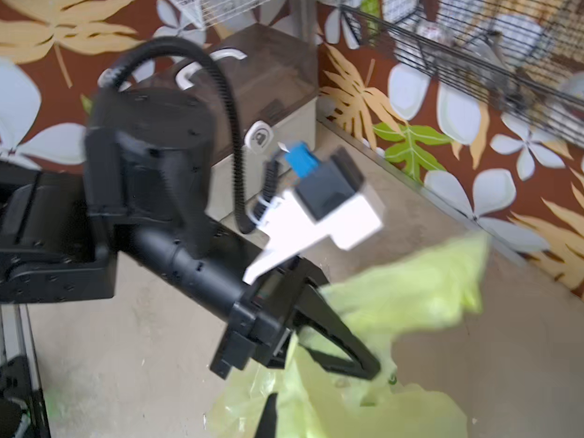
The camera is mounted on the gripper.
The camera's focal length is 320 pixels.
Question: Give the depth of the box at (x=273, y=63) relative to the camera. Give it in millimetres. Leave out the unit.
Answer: 538

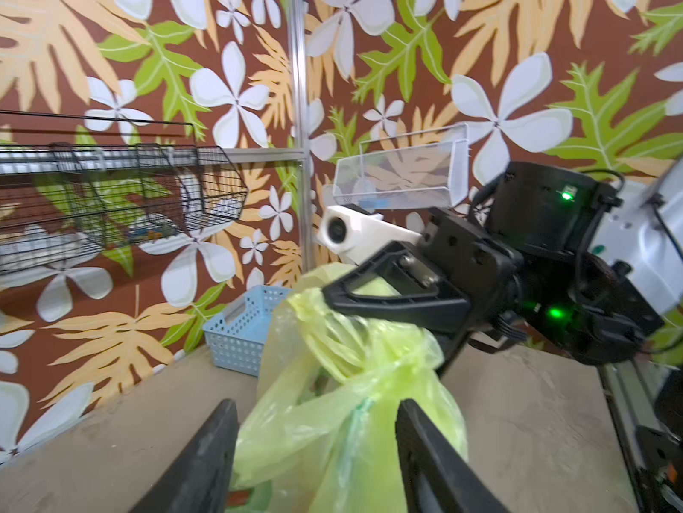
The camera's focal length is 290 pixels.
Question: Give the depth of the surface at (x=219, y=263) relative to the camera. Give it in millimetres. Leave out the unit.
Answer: 676

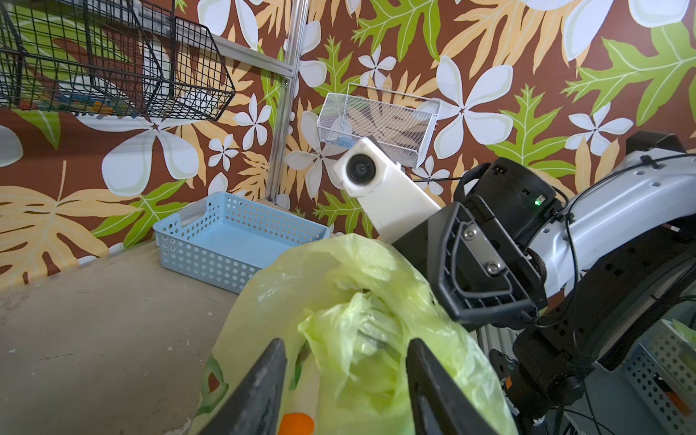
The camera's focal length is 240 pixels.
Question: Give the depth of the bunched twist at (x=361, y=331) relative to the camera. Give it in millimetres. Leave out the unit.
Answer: 105

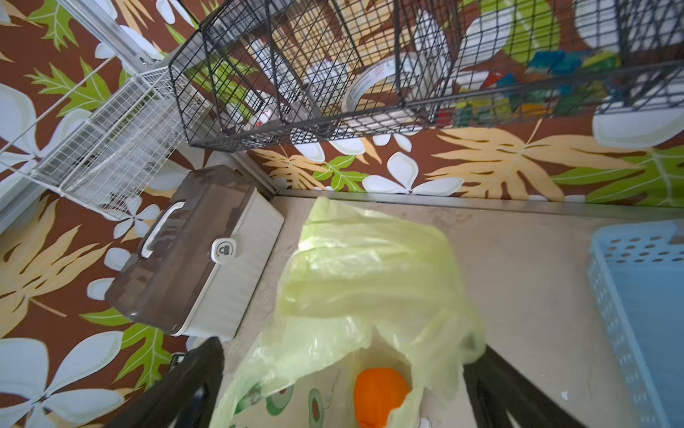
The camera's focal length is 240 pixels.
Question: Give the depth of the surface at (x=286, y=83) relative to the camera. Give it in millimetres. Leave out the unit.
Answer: 415

